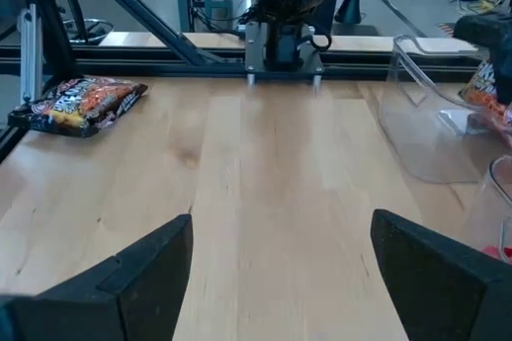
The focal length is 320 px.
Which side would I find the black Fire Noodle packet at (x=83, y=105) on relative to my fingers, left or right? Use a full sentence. To bring the tool in line with the black Fire Noodle packet at (x=83, y=105), nudge it left.
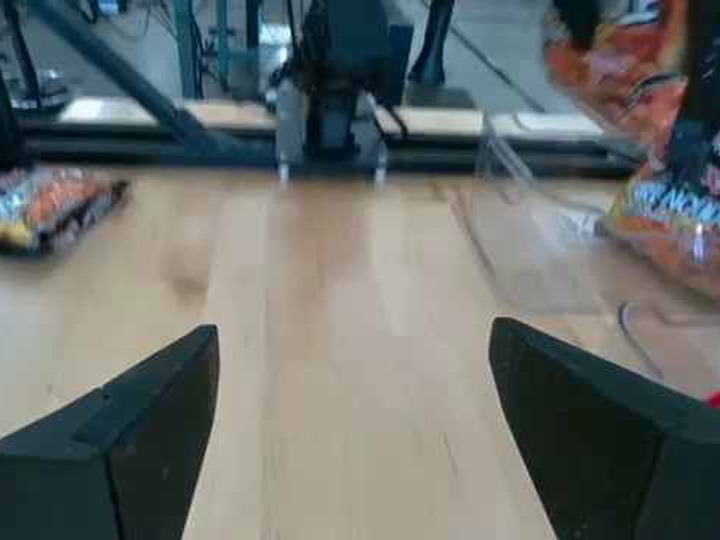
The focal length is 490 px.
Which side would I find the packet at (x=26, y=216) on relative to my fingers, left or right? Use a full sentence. To bring the tool in line with the packet at (x=26, y=216), nudge it left.
